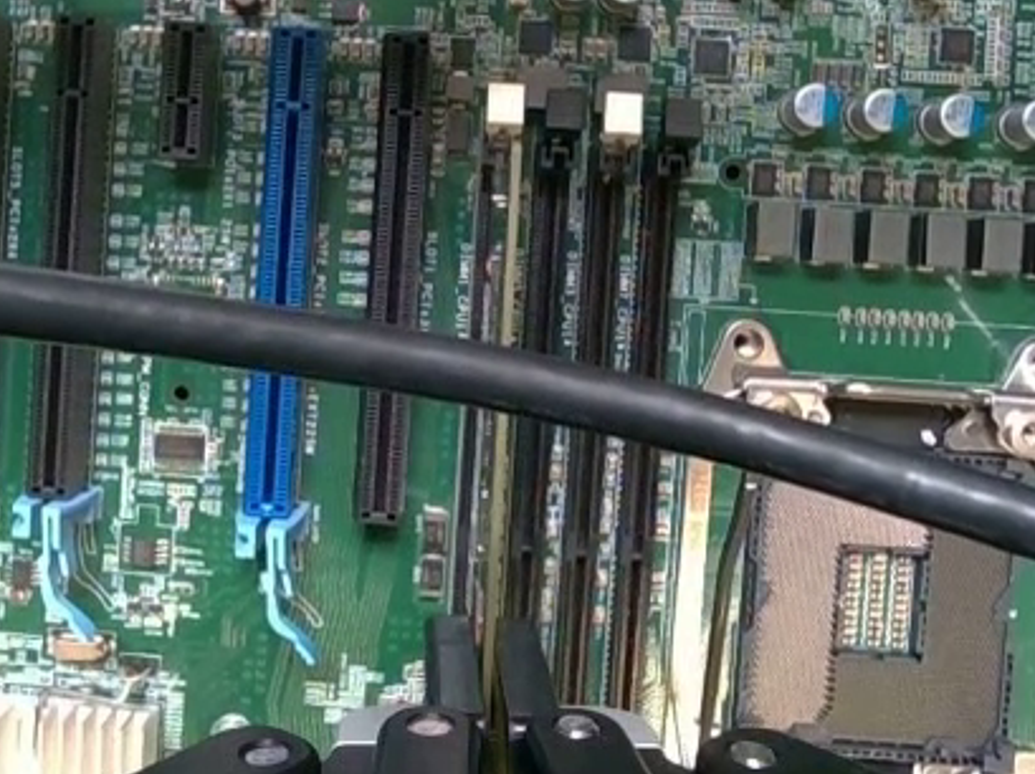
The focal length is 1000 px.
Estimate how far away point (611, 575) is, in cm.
19.0
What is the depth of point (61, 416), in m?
0.189
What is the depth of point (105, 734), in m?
0.188
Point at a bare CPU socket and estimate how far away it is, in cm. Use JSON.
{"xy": [861, 593], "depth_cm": 18.9}
